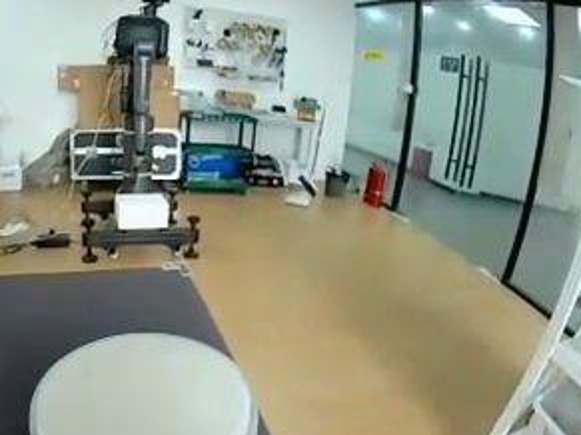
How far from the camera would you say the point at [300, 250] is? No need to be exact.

Its depth is about 284 cm.

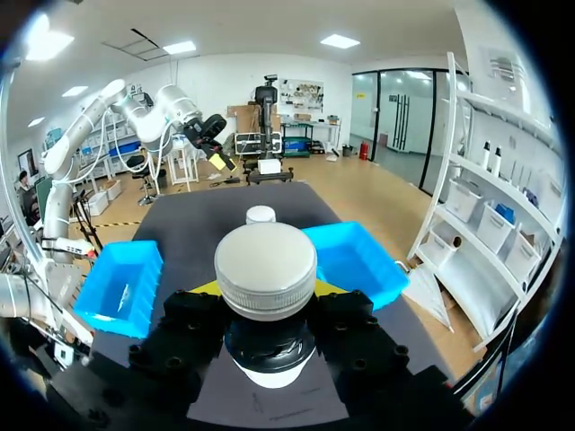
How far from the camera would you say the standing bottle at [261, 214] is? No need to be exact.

Its depth is about 26 cm.

